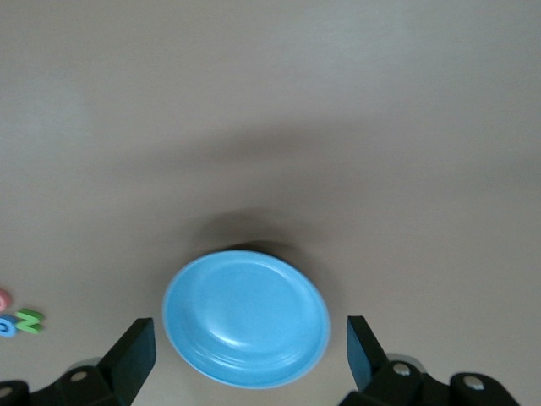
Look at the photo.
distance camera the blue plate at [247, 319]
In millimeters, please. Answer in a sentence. In camera coordinates, the blue plate at [247, 319] has a depth of 404 mm.
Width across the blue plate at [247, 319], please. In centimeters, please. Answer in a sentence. Side to side, the width of the blue plate at [247, 319] is about 19.5 cm.
